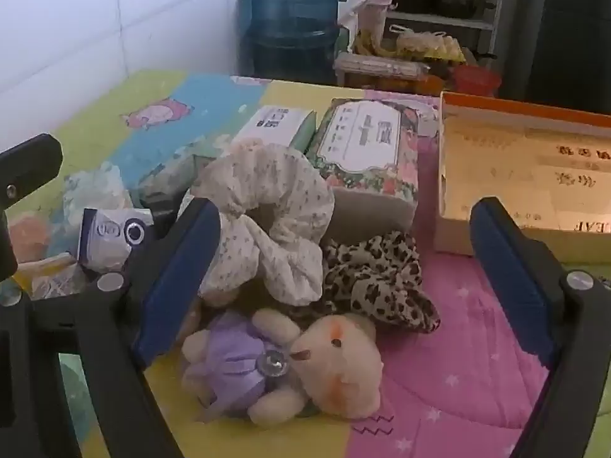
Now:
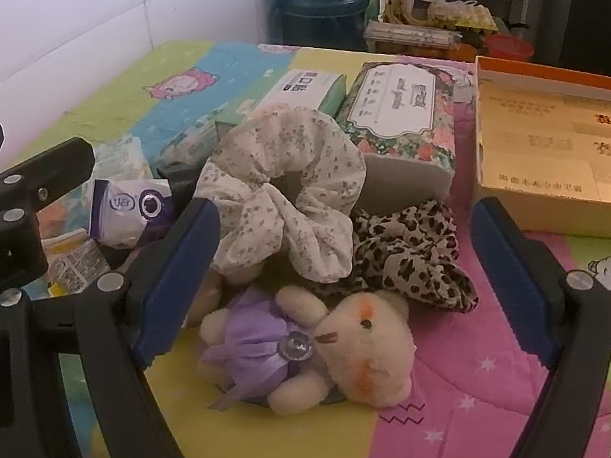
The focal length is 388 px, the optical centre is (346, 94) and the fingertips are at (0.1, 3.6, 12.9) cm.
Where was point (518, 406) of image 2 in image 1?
[483, 417]
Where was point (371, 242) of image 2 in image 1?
[339, 269]
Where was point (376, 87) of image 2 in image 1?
[344, 123]
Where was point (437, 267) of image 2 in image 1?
[401, 291]
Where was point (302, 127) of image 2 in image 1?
[276, 163]
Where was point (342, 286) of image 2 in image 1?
[314, 309]
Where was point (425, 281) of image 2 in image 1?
[390, 305]
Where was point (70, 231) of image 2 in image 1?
[54, 255]
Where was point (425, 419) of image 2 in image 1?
[395, 430]
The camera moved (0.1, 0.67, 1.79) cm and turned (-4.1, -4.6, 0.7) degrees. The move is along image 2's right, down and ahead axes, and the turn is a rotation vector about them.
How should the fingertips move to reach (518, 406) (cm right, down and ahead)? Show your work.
In image 1: (483, 417)
Lens distortion: too large to triangulate
Depth by eye: about 13.1 cm
Right of the camera: about 8.5 cm
Down from the camera: about 15.5 cm
Offset = (right, down, depth) - fingertips = (8.5, 15.5, 13.1) - (0.1, 3.6, 12.9) = (8.4, 11.9, 0.2) cm
Between the fingers? no
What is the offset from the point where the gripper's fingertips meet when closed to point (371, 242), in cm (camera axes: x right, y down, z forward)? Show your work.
In image 1: (339, 269)
Lens distortion: too large to triangulate
Depth by eye: about 19.7 cm
Right of the camera: about 1.3 cm
Down from the camera: about 7.9 cm
Offset = (right, down, depth) - fingertips = (1.3, 7.9, 19.7) - (0.1, 3.6, 12.9) = (1.2, 4.3, 6.8) cm
Between the fingers? no
